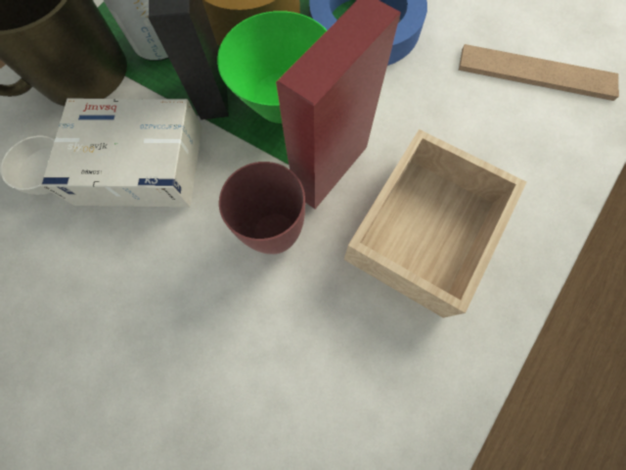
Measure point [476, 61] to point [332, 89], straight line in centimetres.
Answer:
24
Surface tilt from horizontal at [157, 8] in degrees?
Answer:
0
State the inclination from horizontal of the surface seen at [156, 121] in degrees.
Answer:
0
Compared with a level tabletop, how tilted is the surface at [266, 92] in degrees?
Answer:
0
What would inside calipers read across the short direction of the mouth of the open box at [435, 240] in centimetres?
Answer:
8
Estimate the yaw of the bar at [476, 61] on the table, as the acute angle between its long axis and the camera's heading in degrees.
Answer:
73
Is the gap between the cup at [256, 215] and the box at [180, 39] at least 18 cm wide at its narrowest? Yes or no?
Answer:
No
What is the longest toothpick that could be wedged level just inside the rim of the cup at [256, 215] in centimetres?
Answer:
5
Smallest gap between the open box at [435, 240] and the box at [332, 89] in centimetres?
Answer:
3
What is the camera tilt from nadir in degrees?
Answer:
18
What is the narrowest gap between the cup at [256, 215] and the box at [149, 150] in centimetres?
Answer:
5
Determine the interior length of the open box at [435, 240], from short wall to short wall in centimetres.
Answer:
10
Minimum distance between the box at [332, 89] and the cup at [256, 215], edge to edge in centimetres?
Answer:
1
